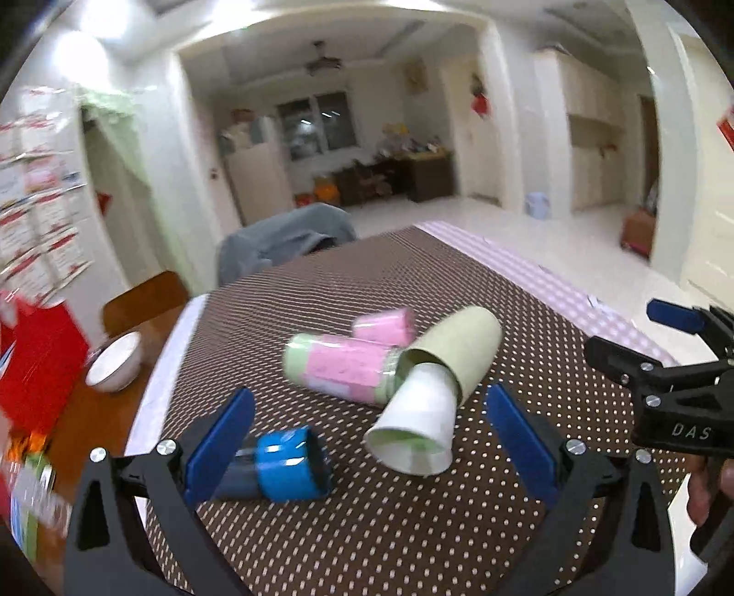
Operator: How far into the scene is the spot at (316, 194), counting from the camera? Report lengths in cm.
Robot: 448.4 centimetres
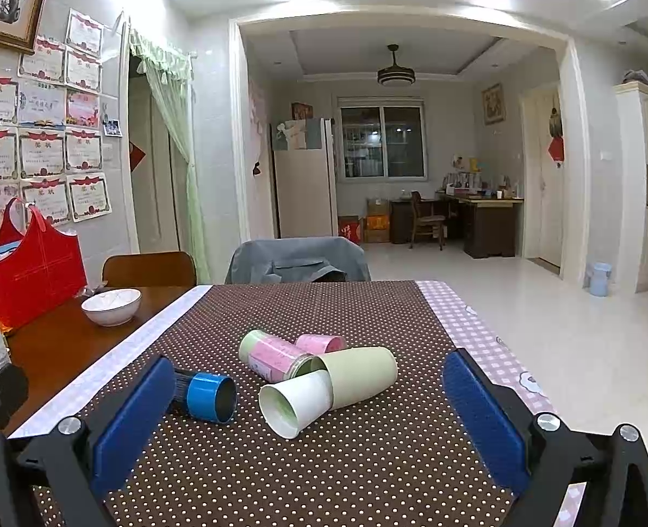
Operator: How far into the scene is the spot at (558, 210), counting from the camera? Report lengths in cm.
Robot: 315.3 centimetres
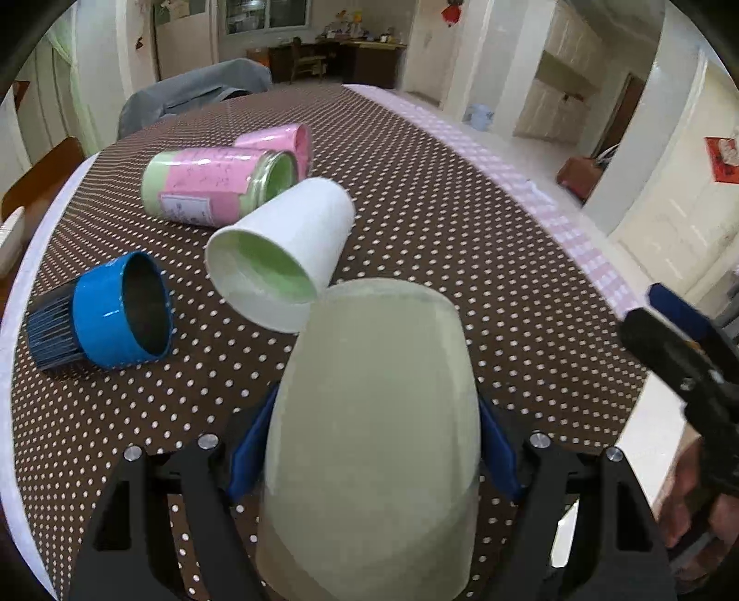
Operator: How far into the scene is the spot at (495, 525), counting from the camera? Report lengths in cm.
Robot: 10.0 centimetres
